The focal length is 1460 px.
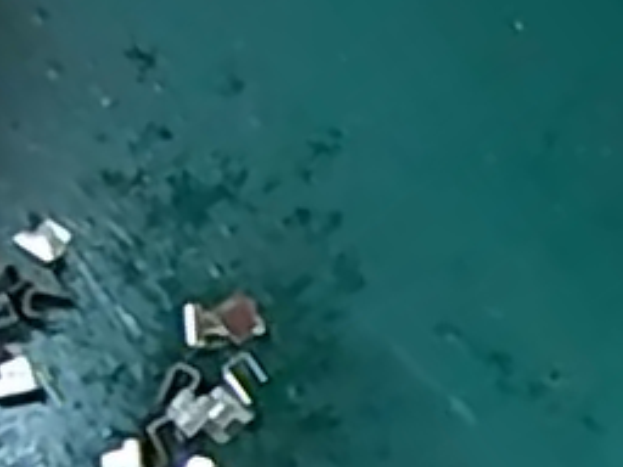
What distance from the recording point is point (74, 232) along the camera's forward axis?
180 millimetres

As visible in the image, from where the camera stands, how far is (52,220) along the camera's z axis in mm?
180

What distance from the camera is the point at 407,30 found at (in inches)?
7.46

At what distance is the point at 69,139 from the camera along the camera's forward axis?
0.603ft

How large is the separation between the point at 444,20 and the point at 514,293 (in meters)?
0.037

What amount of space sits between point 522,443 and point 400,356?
0.018m

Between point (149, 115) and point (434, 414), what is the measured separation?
0.052m

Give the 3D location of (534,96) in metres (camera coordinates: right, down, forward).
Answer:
(0.028, -0.017, 0.187)

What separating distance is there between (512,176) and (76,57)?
2.25 inches

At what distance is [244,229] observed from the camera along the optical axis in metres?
0.180

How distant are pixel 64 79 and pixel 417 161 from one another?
0.046m

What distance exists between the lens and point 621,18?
0.623ft

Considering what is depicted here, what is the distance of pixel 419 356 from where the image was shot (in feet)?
0.576

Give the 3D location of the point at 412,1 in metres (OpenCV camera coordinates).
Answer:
(0.013, -0.030, 0.191)

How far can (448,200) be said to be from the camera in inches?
7.16

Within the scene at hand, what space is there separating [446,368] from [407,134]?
0.031m

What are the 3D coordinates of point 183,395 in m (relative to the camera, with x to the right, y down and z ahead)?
(-0.015, 0.019, 0.169)

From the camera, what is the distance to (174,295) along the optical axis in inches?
6.97
